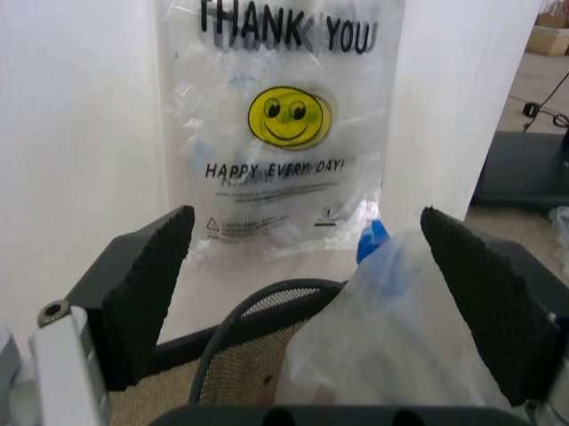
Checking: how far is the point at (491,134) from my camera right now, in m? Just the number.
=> 0.644
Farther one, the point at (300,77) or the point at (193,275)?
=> point at (193,275)
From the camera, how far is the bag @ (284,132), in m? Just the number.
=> 0.401
